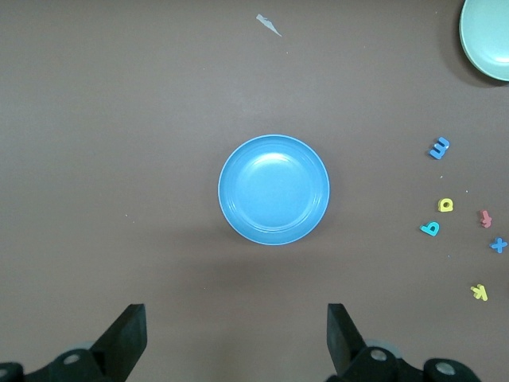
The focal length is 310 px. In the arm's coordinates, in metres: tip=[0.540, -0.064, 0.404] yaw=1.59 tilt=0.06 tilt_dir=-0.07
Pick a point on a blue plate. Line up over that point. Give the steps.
Blue plate: pixel (273, 189)
Spot straight below the gripper: (252, 195)
Error right in the picture ≈ 0.037 m
Error up in the picture ≈ 0.011 m
Picture right, in the arm's axes = (cos(yaw), sin(yaw)) = (cos(1.59), sin(1.59)) = (-0.019, 1.000)
Picture up, in the arm's axes = (-sin(yaw), cos(yaw)) = (-1.000, -0.019)
Move = error right * picture right + error up * picture up = 0.037 * (-0.019, 1.000) + 0.011 * (-1.000, -0.019) = (-0.012, 0.037) m
Goal = tip + move = (0.540, -0.064) + (-0.012, 0.037) = (0.528, -0.027) m
Length of the move = sqrt((-0.012)^2 + 0.037^2) = 0.039 m
Lined up to begin with (within 0.02 m)? 0.039 >= 0.02, so no
